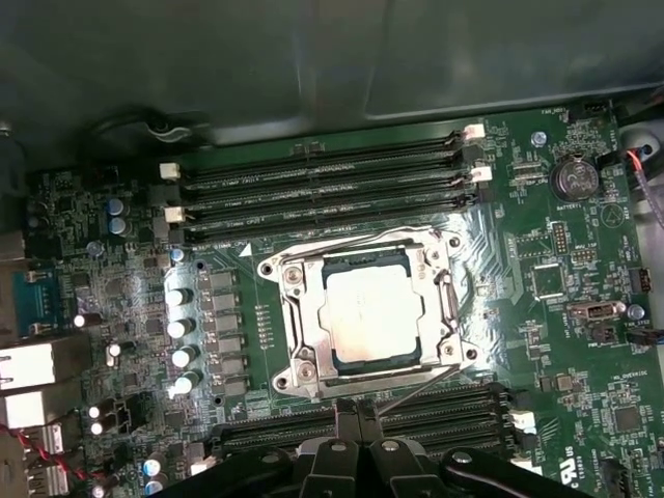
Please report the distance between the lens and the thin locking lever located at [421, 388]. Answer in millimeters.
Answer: 200 millimeters.
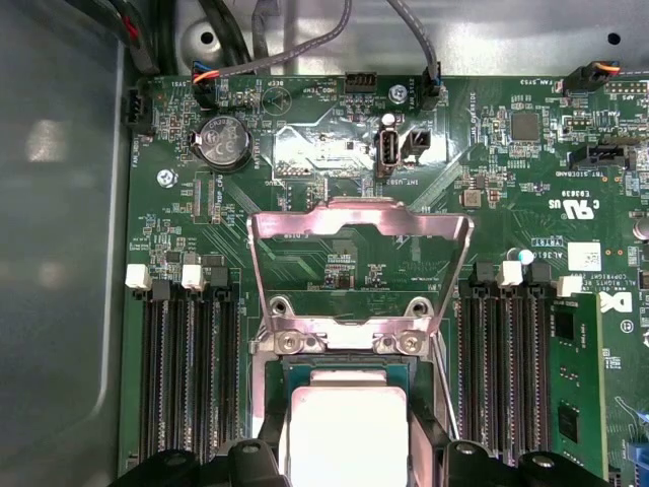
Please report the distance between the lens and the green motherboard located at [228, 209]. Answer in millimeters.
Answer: 163 millimeters.
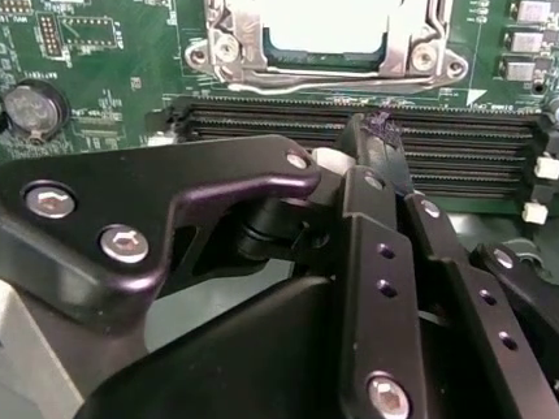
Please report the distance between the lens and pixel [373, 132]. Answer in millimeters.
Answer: 148 millimeters.
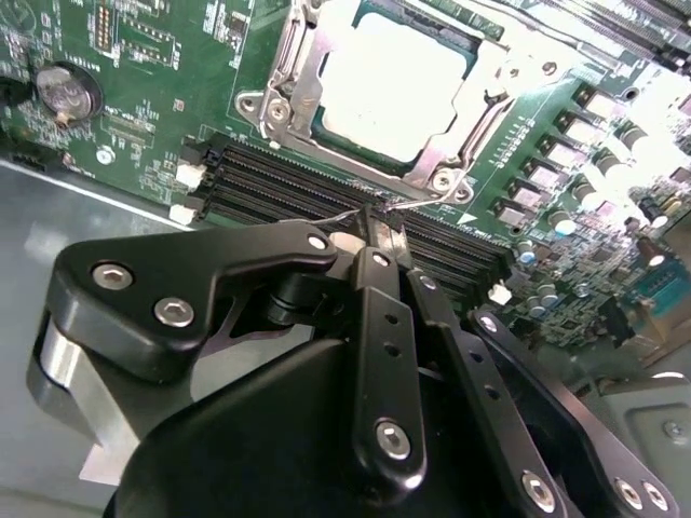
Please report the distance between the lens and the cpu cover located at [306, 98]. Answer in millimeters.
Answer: 153 millimeters.
